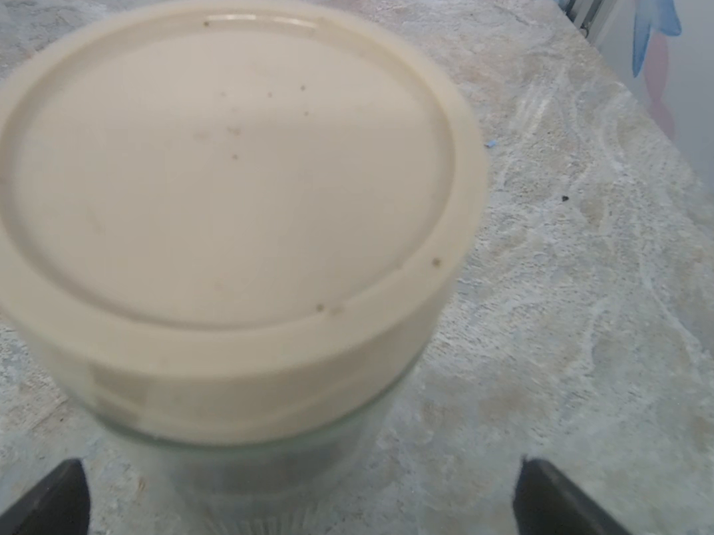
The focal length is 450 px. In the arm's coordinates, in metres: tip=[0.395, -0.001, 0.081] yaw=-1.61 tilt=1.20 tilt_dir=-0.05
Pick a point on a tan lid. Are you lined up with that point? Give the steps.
Tan lid: pixel (223, 170)
Spot straight below the gripper: (316, 485)
Offset right in the image ≈ -0.018 m
Offset up in the image ≈ 0.026 m
Image right, in the arm's axes = (cos(yaw), sin(yaw)) = (cos(-1.61), sin(-1.61)) = (-0.039, -0.999)
Image up, in the arm's axes = (-sin(yaw), cos(yaw)) = (0.999, -0.039)
Move = offset right × image right + offset up × image up = -0.018 × (-0.039, -0.999) + 0.026 × (0.999, -0.039) = (0.027, 0.017) m
Target = tip + move = (0.395, -0.001) + (0.027, 0.017) = (0.422, 0.016) m
Length of the move = √(0.027² + 0.017²) = 0.032 m
Lined up (within 0.02 m)? 0.032 ≥ 0.02, so no
